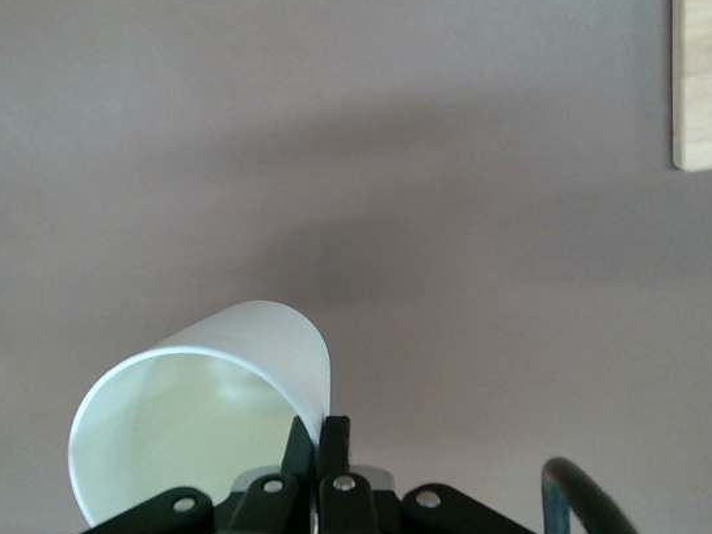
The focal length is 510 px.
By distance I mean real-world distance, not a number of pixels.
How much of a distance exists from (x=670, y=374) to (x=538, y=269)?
124 mm

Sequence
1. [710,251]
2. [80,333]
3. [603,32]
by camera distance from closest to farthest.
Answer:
1. [603,32]
2. [710,251]
3. [80,333]

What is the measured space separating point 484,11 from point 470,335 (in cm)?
21.9

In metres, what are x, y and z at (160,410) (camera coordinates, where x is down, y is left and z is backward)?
(0.051, 0.069, -0.180)

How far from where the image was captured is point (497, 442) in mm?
412

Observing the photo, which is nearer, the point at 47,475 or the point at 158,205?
the point at 158,205

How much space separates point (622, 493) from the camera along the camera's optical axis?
0.407 metres

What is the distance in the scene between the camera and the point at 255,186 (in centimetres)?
36.9

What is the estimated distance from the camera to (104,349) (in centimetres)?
46.1

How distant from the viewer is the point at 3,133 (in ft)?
1.295

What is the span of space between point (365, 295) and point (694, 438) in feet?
0.872

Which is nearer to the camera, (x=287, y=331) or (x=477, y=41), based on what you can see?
(x=287, y=331)

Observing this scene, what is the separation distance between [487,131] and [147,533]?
29.0 centimetres

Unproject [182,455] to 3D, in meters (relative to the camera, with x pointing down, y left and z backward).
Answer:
(0.067, 0.062, -0.181)

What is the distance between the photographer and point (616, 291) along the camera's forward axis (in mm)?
345

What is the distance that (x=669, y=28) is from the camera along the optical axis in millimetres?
281

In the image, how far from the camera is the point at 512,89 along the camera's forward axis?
0.310 m

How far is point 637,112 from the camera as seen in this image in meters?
0.300

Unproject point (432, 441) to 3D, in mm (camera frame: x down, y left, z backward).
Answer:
(145, -63, -425)

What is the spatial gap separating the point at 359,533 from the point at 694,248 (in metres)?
0.321

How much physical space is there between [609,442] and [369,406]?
0.617 feet

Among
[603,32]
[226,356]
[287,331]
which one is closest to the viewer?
[226,356]

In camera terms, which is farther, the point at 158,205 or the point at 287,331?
the point at 158,205
